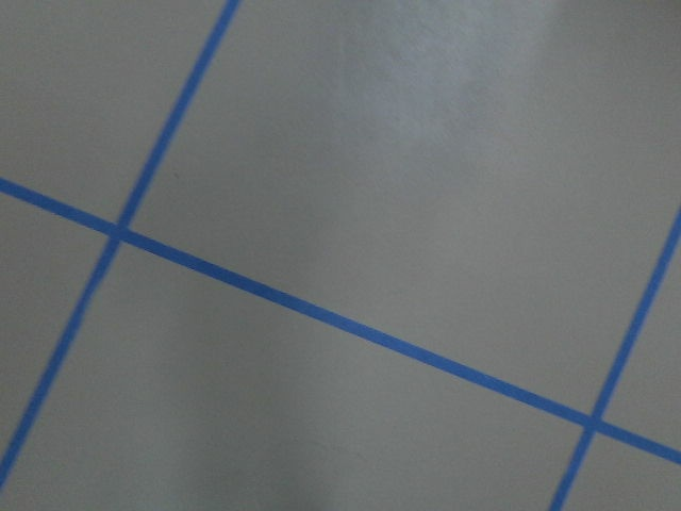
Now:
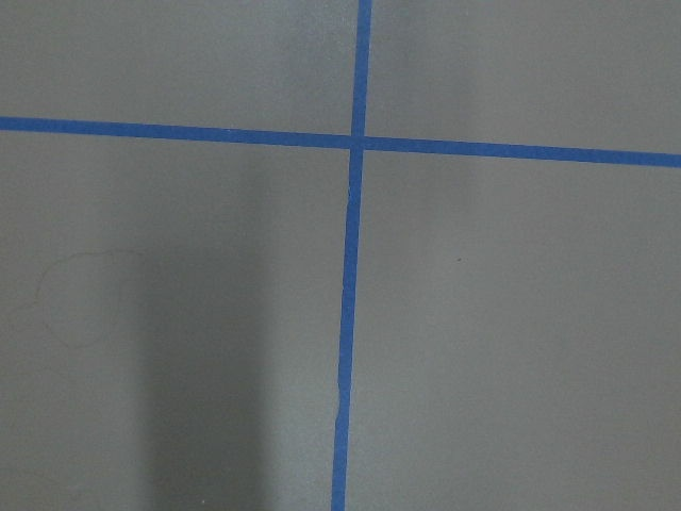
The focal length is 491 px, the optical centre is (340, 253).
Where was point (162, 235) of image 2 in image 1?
[385, 448]
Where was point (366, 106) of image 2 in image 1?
[606, 392]
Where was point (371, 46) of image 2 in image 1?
[630, 340]
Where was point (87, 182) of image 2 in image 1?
[335, 377]
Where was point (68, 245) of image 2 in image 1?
[298, 428]
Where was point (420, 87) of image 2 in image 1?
[659, 391]
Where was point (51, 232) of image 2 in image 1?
[286, 411]
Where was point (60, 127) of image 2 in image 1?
[328, 317]
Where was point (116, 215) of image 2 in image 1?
[351, 416]
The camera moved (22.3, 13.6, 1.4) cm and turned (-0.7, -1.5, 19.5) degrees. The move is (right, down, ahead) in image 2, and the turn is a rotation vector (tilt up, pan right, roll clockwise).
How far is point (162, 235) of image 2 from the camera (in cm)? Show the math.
In image 1: (385, 448)
Lens distortion: small
With the camera's turn undone = (385, 448) rotated by (0.7, 1.5, -19.5) degrees = (459, 414)
Parallax in x = 459 − 162 = 297 px
Pixels from centre = 459 − 340 = 119 px
Depth = (focal length × move right − pixels from centre × move ahead) / parallax = (491 × 22.3 − 119 × 1.4) / 297 = (10949.3 − 166.6) / 297 = 10782.7 / 297 = 36.3 cm
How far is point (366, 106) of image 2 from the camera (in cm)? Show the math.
In image 1: (606, 392)
Lens distortion: small
With the camera's turn undone = (606, 392) rotated by (0.7, 1.5, -19.5) degrees = (653, 288)
Parallax in x = 653 − 366 = 287 px
Pixels from centre = 653 − 340 = 313 px
Depth = (focal length × move right − pixels from centre × move ahead) / parallax = (491 × 22.3 − 313 × 1.4) / 287 = (10949.3 − 438.2) / 287 = 10511.1 / 287 = 36.6 cm
